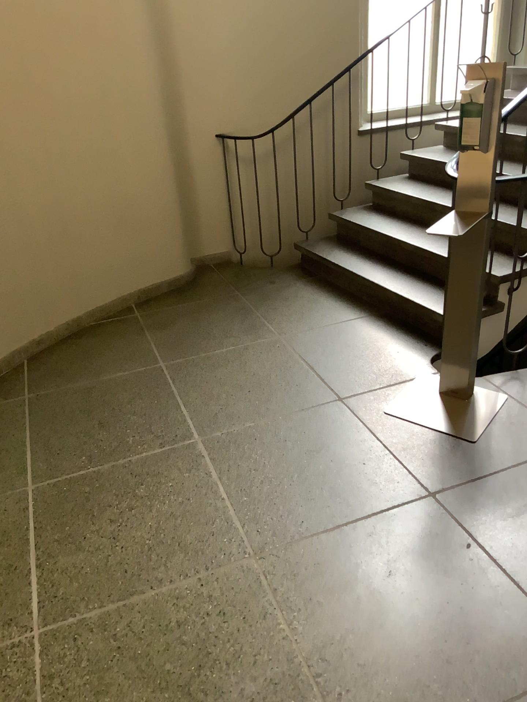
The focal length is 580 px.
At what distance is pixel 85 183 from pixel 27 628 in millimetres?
2443

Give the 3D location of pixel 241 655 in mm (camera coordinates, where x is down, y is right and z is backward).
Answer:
(843, -56, -1573)

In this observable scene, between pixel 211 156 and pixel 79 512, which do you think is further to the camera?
pixel 211 156

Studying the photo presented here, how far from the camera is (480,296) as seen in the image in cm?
253

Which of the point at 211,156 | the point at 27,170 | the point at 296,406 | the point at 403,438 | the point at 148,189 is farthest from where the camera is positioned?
the point at 211,156

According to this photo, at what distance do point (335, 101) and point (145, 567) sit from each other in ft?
11.7

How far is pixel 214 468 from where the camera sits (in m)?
2.29

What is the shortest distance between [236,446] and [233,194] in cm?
244

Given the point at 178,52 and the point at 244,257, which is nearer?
the point at 178,52

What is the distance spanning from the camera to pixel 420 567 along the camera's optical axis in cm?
179

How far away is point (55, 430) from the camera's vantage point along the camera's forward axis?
2.59m

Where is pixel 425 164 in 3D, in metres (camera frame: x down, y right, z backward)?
(-1.29, 1.17, -4.18)

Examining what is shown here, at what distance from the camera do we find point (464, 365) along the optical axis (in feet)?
8.44

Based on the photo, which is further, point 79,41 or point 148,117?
point 148,117

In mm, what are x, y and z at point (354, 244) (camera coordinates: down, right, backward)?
(-718, 663, -4207)

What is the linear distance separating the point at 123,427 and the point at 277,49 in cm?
288

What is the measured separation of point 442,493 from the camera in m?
2.07

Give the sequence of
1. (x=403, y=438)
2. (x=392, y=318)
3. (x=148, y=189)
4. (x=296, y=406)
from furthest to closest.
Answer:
(x=148, y=189) → (x=392, y=318) → (x=296, y=406) → (x=403, y=438)

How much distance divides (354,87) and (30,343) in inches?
118

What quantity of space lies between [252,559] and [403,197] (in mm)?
2929

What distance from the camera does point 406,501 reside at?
2051 mm

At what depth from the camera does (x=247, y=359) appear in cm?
306

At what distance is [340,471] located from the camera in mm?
2219
